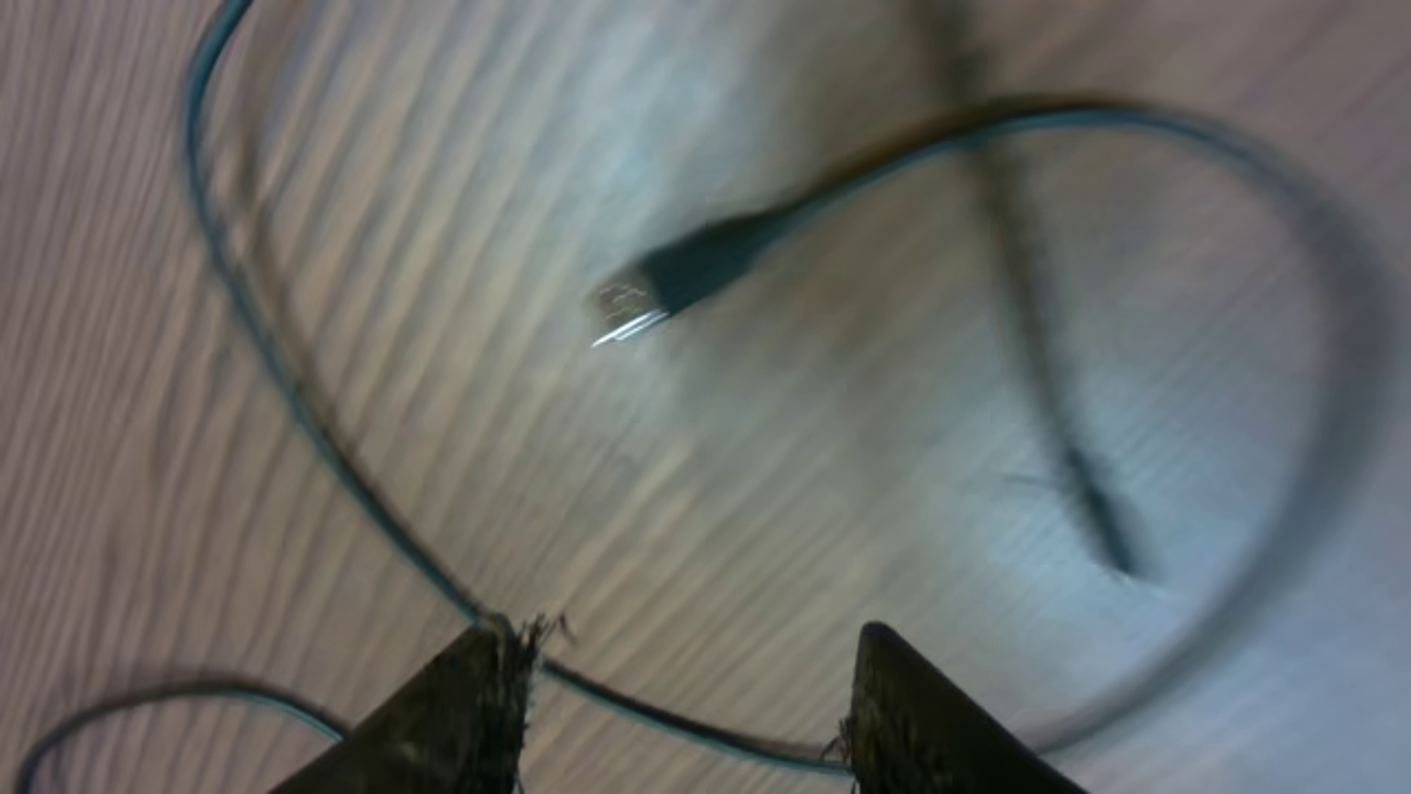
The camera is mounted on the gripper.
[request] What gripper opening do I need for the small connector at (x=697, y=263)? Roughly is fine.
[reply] about 14 mm
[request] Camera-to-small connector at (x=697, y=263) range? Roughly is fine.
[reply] about 163 mm
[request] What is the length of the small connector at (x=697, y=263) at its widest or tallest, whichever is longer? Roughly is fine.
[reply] about 48 mm
